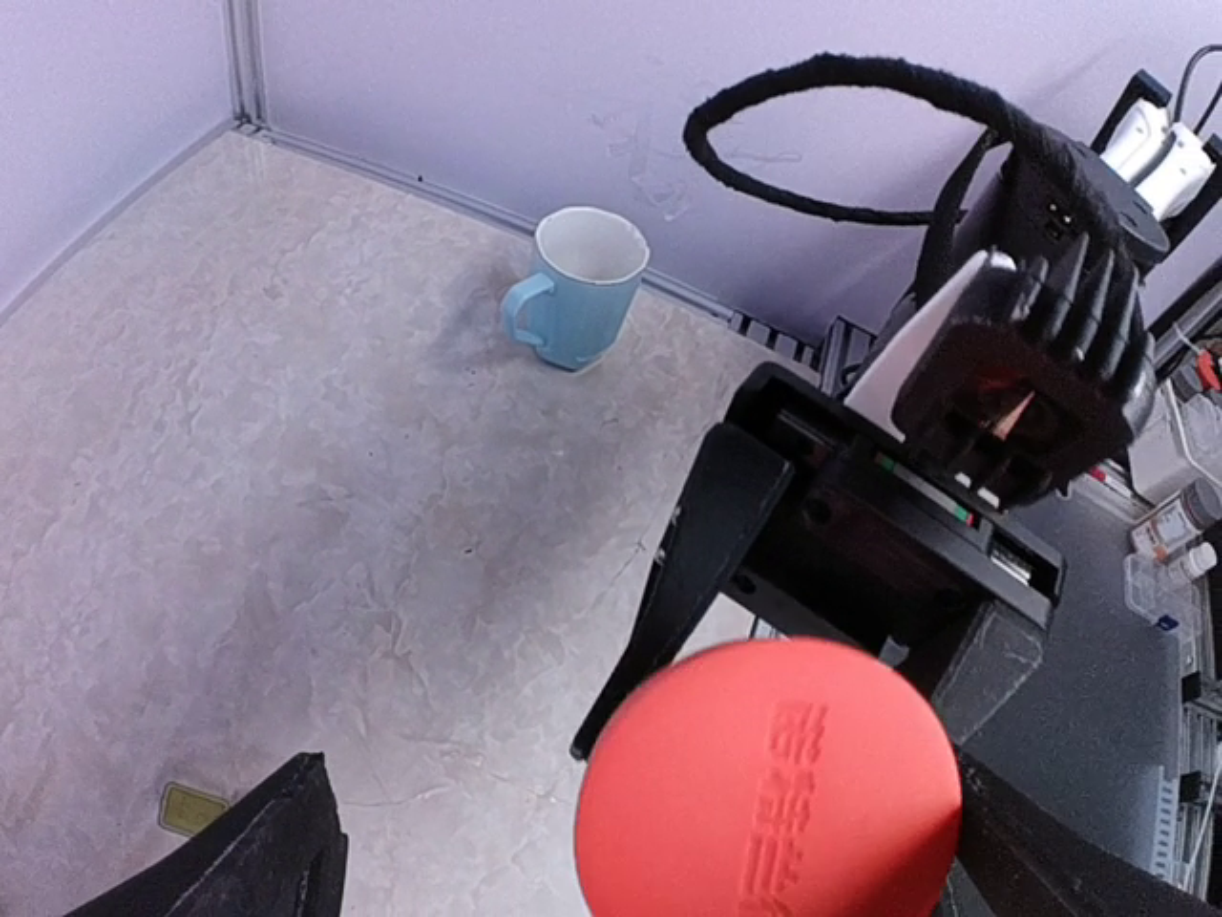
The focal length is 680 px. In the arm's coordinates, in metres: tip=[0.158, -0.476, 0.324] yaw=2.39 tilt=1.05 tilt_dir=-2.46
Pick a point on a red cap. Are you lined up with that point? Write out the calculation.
Red cap: pixel (774, 778)
Going straight down, the gripper lands at: (621, 793)
Gap right in the image: about 0.013 m
Gap up in the image: about -0.002 m
Image right, in the arm's axes = (cos(yaw), sin(yaw)) = (cos(2.39), sin(2.39)) = (-0.731, 0.683)
Image up, in the arm's axes = (-sin(yaw), cos(yaw)) = (-0.683, -0.731)
Move = gap right * image right + gap up * image up = 0.013 * (-0.731, 0.683) + (-0.002) * (-0.683, -0.731) = (-0.008, 0.010) m
New position = tip + move = (0.158, -0.476) + (-0.008, 0.010) = (0.150, -0.466) m
Length of the move = sqrt((-0.008)^2 + 0.010^2) = 0.013 m
Lined up (within 0.02 m)? 0.013 < 0.02, so yes
